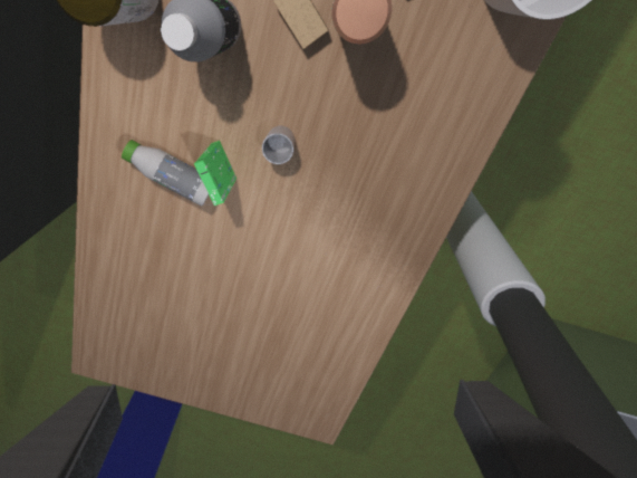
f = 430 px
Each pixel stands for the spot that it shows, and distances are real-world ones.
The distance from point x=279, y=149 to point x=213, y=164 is 9.6 centimeters.
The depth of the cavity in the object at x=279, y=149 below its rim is 3.8 centimeters.
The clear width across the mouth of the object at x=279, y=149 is 3.7 centimeters.
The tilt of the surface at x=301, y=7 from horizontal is 0 deg.
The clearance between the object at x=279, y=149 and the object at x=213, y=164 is 6.0 centimeters.
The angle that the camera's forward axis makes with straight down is 30 deg.
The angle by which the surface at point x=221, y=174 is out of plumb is 0 deg.
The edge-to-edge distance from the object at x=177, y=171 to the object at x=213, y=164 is 1.0 centimeters.
